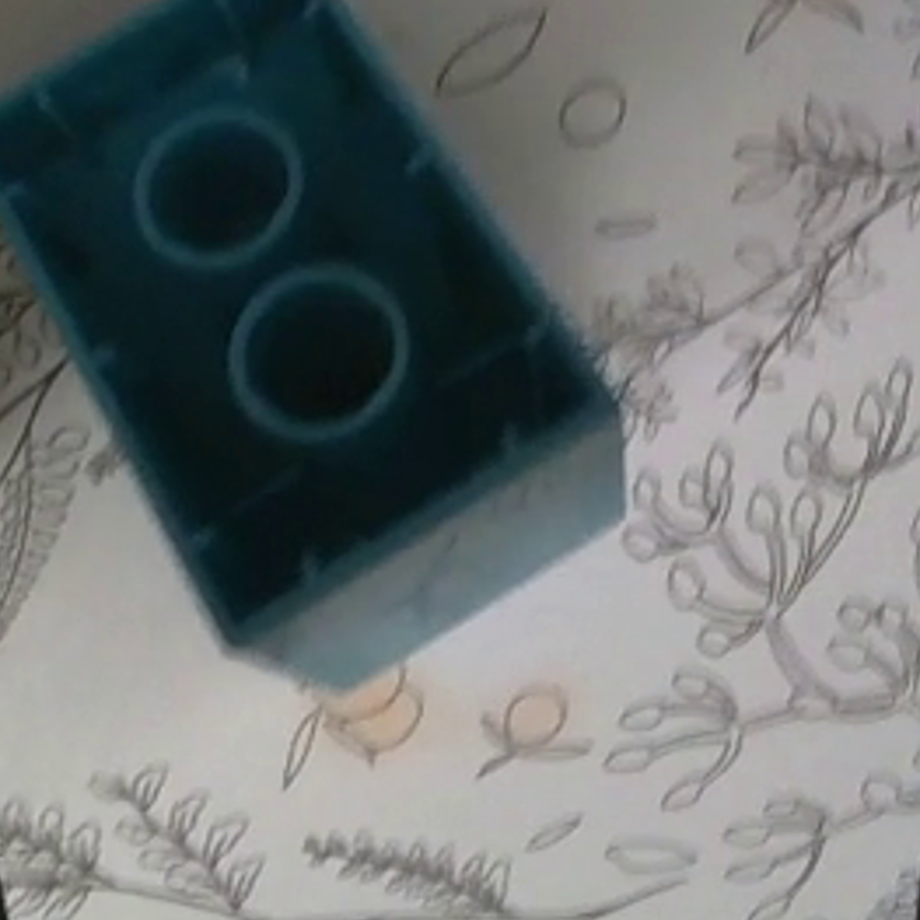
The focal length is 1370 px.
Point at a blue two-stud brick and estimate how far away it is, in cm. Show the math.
Position in the image: (365, 425)
Endpoints: (116, 428), (482, 209)
Span in pixels = sqrt((482 - 116)**2 + (428 - 209)**2) = 427 px
Physical span ~ 3.0 cm
Distance = focal length * physical span / span in pixels = 1370 * 3.0 / 427 = 9.6 cm
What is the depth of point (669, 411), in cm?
13.8
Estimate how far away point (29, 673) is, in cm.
13.0
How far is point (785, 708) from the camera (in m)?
0.15
